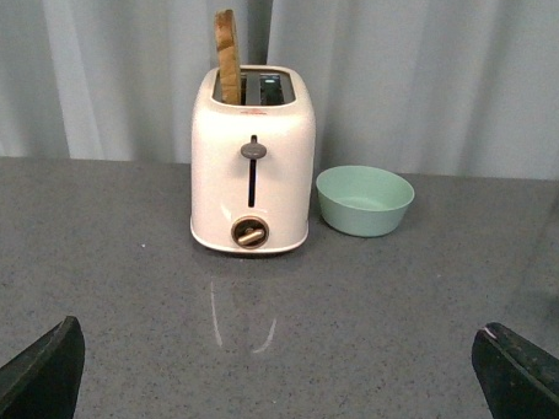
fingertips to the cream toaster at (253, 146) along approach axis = 35.6cm
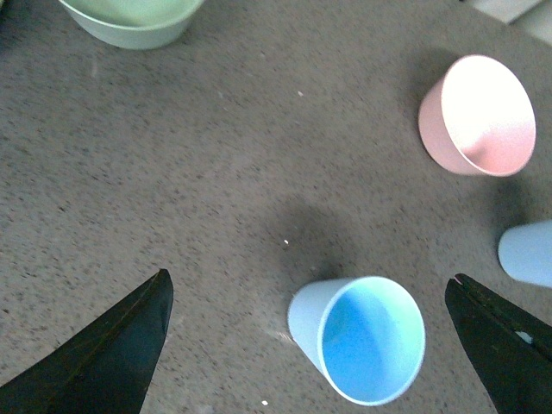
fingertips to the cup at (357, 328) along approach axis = 10.7cm
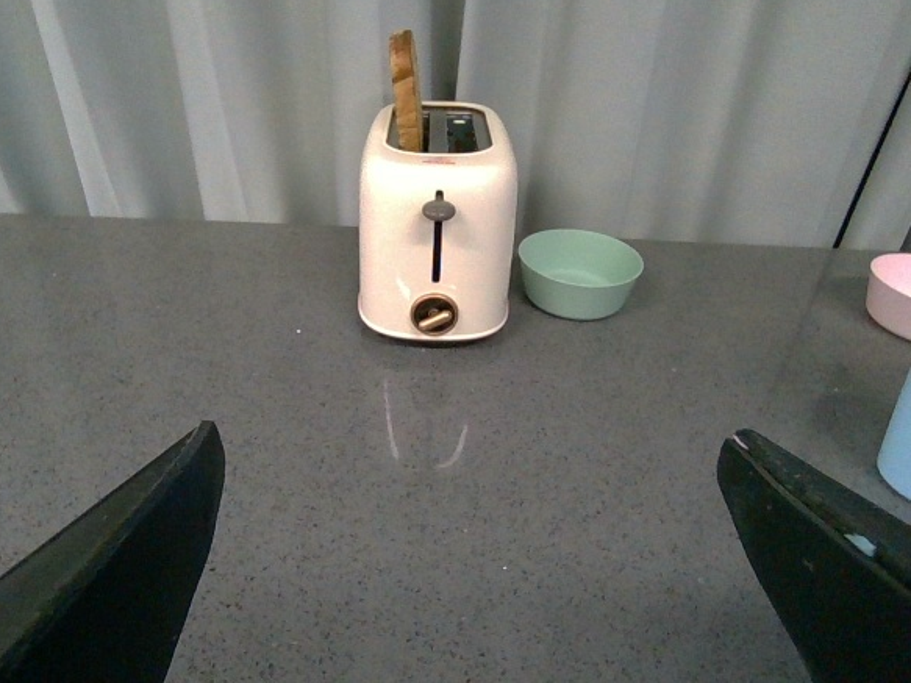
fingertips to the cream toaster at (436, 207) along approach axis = 35.4cm
